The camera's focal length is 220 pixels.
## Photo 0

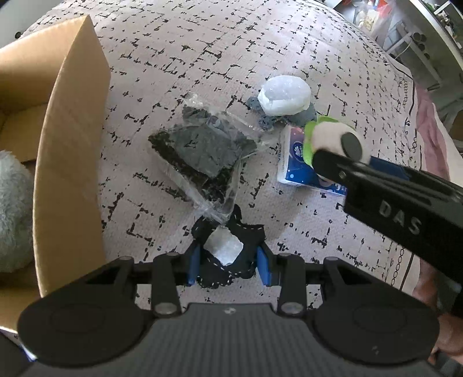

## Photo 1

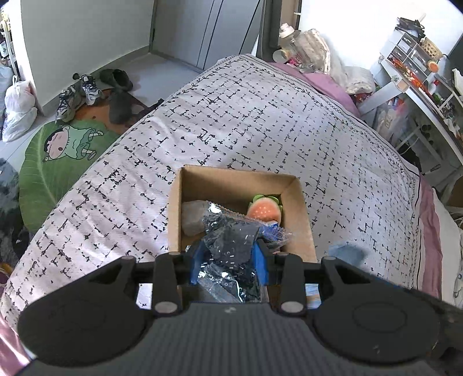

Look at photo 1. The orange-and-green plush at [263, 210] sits 29.8 centimetres from the camera.
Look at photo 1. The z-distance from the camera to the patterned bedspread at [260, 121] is 46.4 centimetres.
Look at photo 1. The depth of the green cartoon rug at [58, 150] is 77.0 centimetres.
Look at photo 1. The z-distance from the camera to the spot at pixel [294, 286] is 7.2 centimetres.
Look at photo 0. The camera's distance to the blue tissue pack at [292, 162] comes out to 17.3 centimetres.
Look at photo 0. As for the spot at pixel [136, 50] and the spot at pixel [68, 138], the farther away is the spot at pixel [136, 50].
